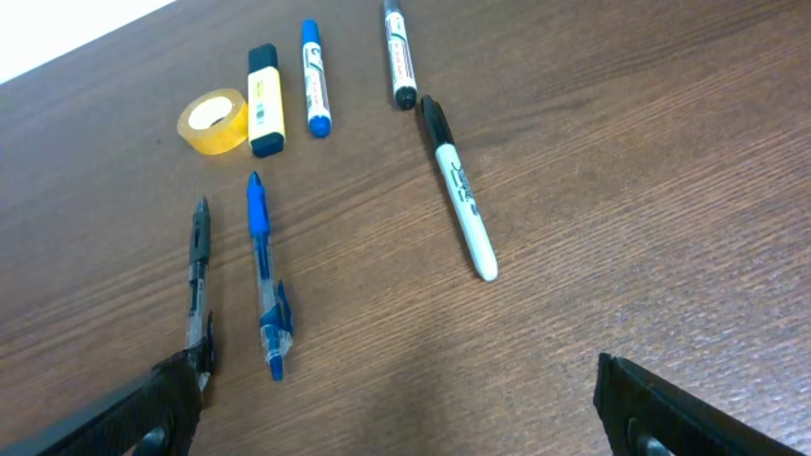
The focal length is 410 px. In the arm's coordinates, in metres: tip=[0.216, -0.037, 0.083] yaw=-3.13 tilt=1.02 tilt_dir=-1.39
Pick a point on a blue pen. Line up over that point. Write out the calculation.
Blue pen: pixel (264, 285)
Where the gripper would land: (459, 427)
Gap right in the image ≈ -0.103 m
Gap up in the image ≈ 0.073 m
Image right, in the arm's axes = (cos(yaw), sin(yaw)) = (cos(-3.13), sin(-3.13)) = (-1.000, -0.012)
Image up, in the arm's axes = (-sin(yaw), cos(yaw)) = (0.012, -1.000)
Move = gap right × image right + gap up × image up = -0.103 × (-1.000, -0.012) + 0.073 × (0.012, -1.000) = (0.104, -0.072) m
Goal = tip + move = (0.216, -0.037) + (0.104, -0.072) = (0.320, -0.109) m
Distance to move = √(0.104² + (-0.072)²) = 0.126 m
Lined up to begin with (within 0.02 m)? 0.126 ≥ 0.02, so no
